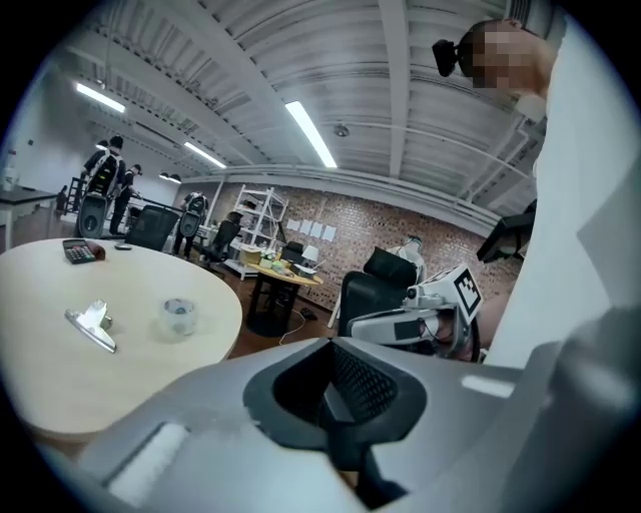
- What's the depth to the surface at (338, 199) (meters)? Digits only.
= 2.940
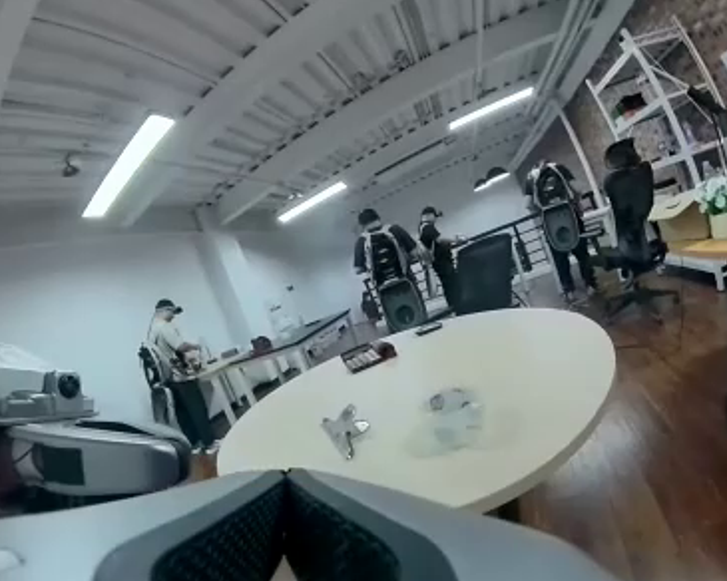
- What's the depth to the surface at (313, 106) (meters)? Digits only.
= 3.075
